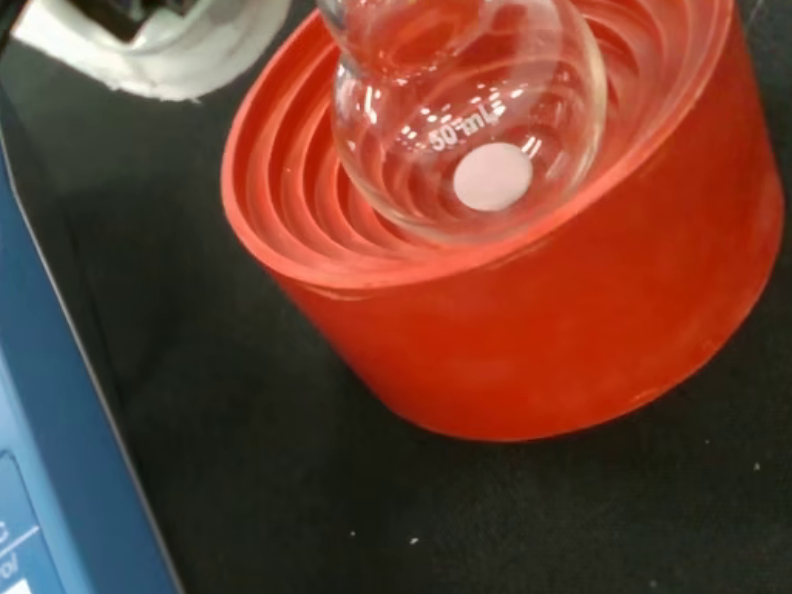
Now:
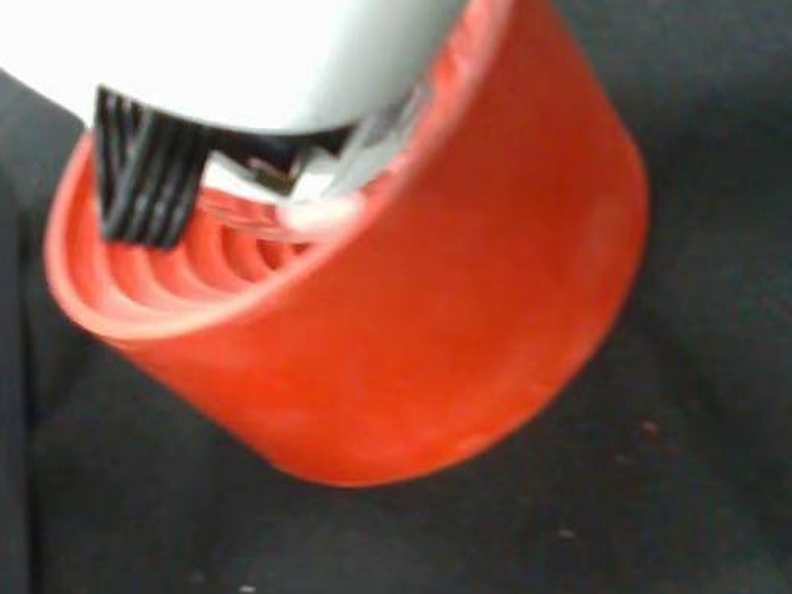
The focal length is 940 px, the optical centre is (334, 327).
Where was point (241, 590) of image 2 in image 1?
[406, 541]
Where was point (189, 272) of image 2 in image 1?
[359, 238]
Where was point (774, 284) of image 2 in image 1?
out of view
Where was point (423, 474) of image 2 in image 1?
[592, 425]
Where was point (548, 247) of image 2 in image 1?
[736, 210]
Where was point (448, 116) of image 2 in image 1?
[693, 82]
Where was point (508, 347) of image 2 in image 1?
[696, 302]
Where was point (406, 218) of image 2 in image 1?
[653, 173]
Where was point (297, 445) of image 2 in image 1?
[480, 397]
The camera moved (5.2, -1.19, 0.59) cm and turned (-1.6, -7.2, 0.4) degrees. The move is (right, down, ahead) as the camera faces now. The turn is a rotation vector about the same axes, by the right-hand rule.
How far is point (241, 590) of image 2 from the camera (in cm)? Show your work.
In image 1: (406, 541)
Lens distortion: small
Corrected for the turn = (406, 541) rotated by (1.6, 7.2, -0.4) degrees = (527, 516)
Shift in x = 527 - 241 = 286 px
Pixels from centre = 527 - 334 = 193 px
Depth = (focal length * move right - pixels from centre * move ahead) / shift = (940 * 5.2 - 193 * 0.59) / 286 = (4888 - 113.87) / 286 = 4774.13 / 286 = 16.7 cm
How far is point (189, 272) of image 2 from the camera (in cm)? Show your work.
In image 1: (359, 238)
Lens distortion: small
Corrected for the turn = (359, 238) rotated by (1.6, 7.2, -0.4) degrees = (478, 210)
Shift in x = 478 - 189 = 289 px
Pixels from centre = 478 - 334 = 144 px
Depth = (focal length * move right - pixels from centre * move ahead) / shift = (940 * 5.2 - 144 * 0.59) / 289 = (4888 - 84.96) / 289 = 4803.04 / 289 = 16.6 cm
